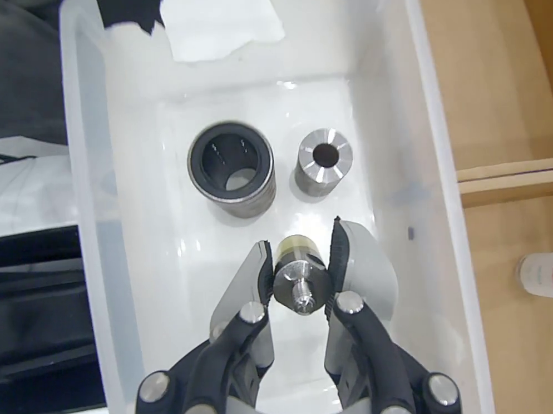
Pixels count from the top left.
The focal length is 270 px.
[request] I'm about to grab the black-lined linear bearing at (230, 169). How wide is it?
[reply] Best guess: 5.3 cm.
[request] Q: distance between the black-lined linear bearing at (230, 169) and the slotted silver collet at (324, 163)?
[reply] ~7.6 cm
